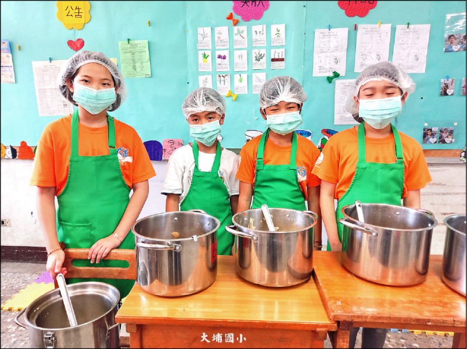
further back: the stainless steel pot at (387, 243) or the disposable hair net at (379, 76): the disposable hair net
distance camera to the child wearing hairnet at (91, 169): 1.28 m
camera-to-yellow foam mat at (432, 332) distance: 1.73 m
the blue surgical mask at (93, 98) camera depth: 1.27 m
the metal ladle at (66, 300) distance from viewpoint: 1.00 m
